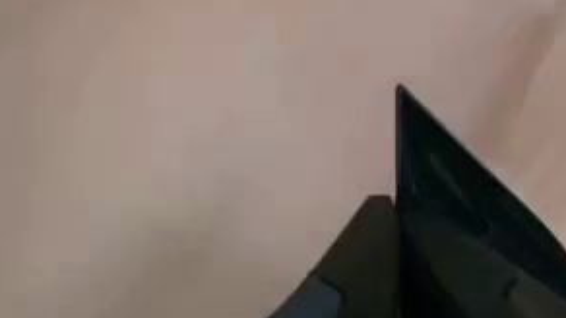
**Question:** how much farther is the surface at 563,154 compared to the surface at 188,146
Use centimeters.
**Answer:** 7.3

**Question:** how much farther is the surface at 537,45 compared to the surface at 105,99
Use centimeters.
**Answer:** 8.5

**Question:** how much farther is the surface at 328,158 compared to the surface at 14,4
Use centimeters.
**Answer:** 3.5

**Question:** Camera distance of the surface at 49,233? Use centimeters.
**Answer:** 14.7

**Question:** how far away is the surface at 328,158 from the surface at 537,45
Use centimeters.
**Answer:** 11.5

